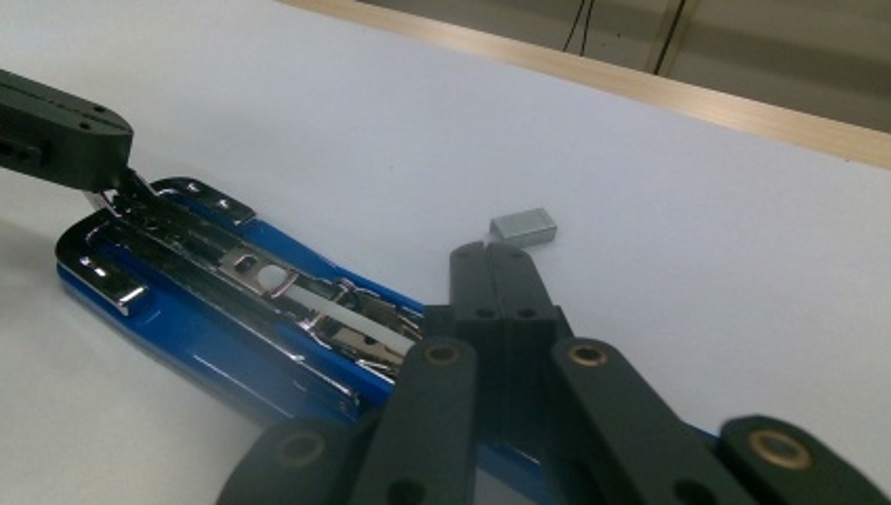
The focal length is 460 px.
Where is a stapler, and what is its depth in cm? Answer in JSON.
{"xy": [209, 325], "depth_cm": 13.6}
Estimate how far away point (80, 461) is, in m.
0.12
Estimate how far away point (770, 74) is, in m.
1.15
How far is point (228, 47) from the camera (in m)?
0.31
